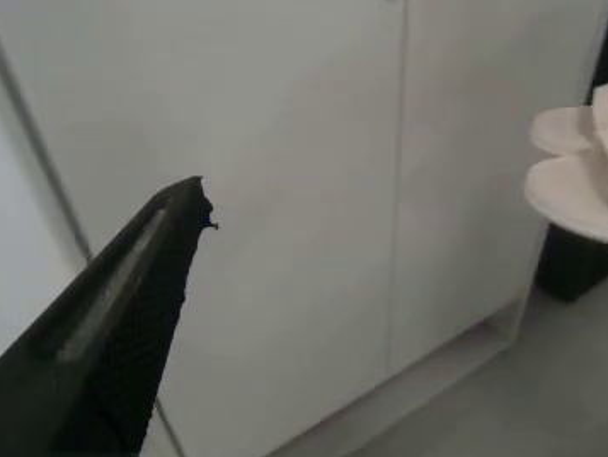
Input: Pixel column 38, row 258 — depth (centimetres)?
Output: 29.0 cm.
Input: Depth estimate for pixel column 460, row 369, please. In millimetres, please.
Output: 779 mm.
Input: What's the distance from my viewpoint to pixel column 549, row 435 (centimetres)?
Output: 70.7 cm.
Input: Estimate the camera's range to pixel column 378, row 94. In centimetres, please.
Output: 35.9 cm.
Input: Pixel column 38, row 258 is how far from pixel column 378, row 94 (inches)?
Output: 8.5 in.
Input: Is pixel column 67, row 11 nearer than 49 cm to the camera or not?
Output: Yes.
